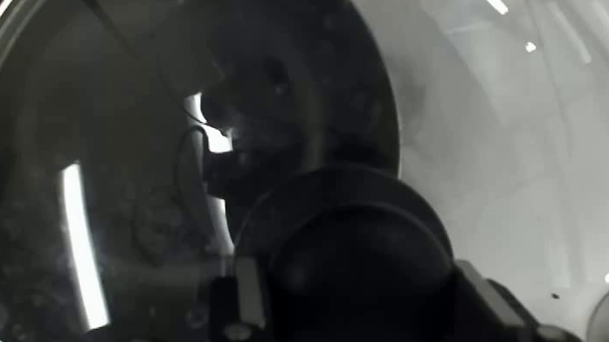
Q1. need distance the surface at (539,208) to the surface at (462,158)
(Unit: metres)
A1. approximately 0.068 m

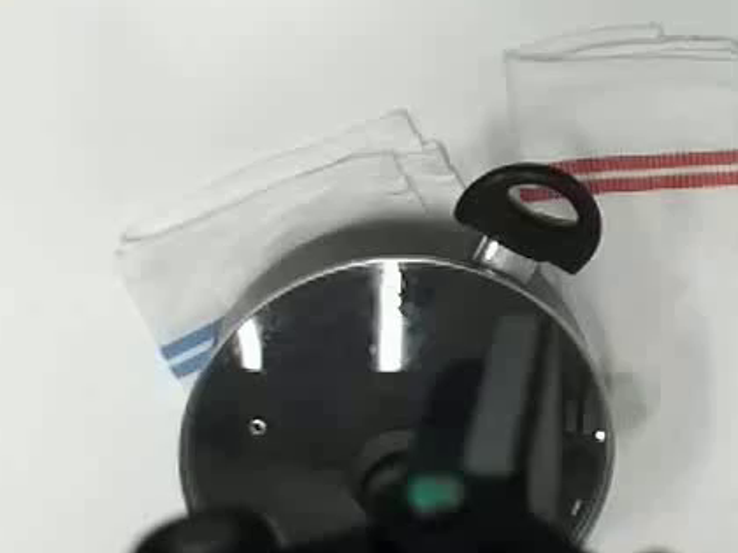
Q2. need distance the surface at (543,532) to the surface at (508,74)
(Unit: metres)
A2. approximately 0.720 m

